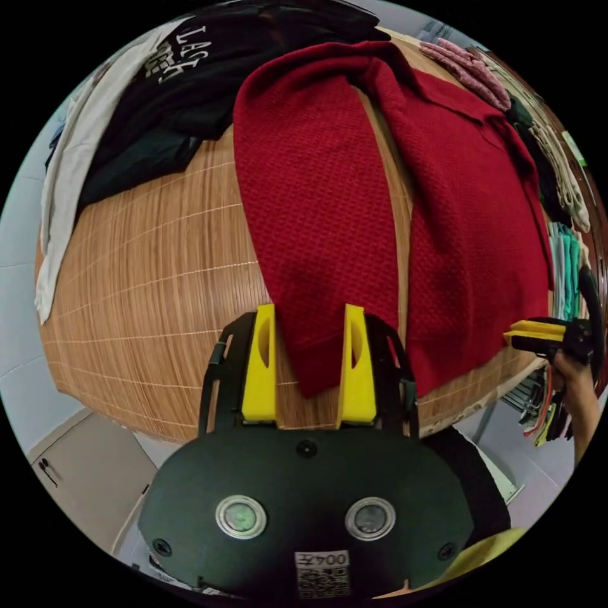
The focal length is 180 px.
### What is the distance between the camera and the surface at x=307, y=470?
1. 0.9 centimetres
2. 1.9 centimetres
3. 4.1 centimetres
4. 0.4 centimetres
3

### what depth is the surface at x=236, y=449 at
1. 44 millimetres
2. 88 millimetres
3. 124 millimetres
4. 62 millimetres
1

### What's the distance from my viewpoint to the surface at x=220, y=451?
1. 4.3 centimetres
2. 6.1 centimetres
1

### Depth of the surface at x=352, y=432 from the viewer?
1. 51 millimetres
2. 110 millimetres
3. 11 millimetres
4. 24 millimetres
1

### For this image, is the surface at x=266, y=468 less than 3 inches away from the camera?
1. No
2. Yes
2

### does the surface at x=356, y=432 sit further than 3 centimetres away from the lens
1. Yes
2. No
1

